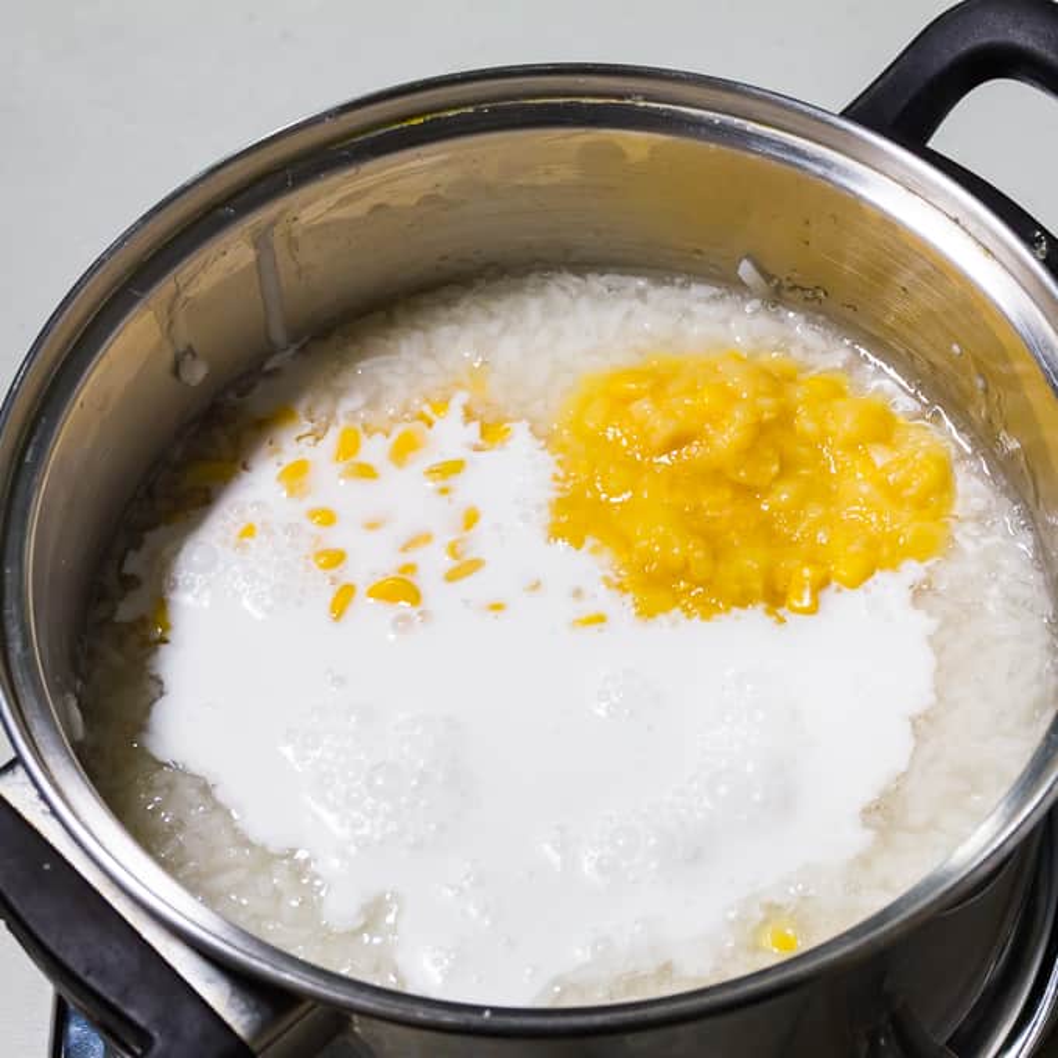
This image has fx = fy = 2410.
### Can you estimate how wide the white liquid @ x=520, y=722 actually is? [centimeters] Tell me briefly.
Maybe 15.1 centimeters.

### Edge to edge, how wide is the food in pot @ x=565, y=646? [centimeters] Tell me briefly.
Looks like 19.5 centimeters.

